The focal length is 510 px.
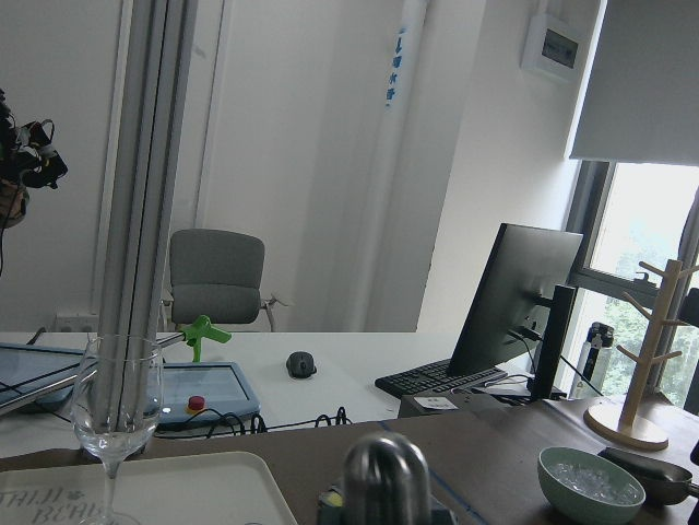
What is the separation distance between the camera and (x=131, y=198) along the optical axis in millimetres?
557

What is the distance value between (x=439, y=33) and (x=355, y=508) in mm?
2641

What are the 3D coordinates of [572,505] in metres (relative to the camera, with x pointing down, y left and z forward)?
(0.300, -0.278, 0.632)

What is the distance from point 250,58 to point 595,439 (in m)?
2.238

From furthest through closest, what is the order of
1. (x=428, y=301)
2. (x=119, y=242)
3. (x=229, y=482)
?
(x=428, y=301) → (x=229, y=482) → (x=119, y=242)

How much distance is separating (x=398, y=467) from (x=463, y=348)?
0.873 metres

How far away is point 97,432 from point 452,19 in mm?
2454

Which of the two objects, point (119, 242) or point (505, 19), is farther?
point (505, 19)

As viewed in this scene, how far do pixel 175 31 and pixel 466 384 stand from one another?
107.9cm

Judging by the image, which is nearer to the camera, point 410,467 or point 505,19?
point 410,467

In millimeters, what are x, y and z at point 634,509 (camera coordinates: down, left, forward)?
(297, -346, 616)

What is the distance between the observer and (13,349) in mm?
1009

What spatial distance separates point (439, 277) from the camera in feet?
8.228

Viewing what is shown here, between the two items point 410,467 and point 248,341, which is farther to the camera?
point 248,341

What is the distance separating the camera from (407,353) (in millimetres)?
1524

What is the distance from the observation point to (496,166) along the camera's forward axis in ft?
8.318

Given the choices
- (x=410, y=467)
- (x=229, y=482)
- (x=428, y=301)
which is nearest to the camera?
(x=410, y=467)

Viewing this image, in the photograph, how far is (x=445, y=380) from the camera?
1.312 m

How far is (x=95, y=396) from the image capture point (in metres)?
0.443

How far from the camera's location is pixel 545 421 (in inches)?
37.97

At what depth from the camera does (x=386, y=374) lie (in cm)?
132.4

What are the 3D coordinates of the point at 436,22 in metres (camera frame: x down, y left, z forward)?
(-1.186, -0.422, 2.481)

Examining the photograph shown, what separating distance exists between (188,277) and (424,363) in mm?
1274
